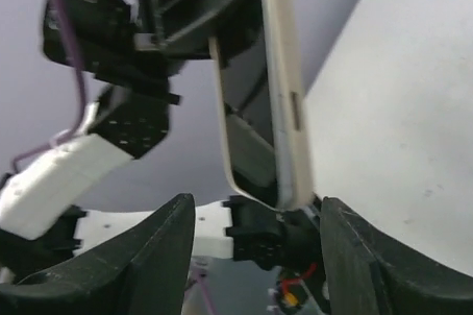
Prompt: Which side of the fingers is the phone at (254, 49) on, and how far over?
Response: 0.1 inches to the left.

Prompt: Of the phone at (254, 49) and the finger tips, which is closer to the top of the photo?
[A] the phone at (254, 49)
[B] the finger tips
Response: A

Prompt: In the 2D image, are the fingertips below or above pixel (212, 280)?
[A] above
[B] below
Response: A

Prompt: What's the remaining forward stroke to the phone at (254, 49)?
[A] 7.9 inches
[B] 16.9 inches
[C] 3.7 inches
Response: C

